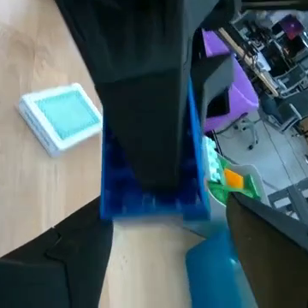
The distance from the gripper fingertips to the brick at (132, 202) is what (metres)? Reply in plain English. -> Approximately 0.027 m.
